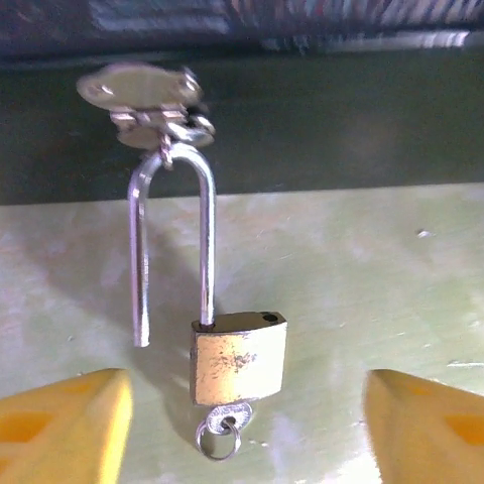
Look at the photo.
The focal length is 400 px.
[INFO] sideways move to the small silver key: left 8 mm
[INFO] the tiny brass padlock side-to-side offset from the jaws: left 3 mm
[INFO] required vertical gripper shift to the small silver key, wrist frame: down 49 mm
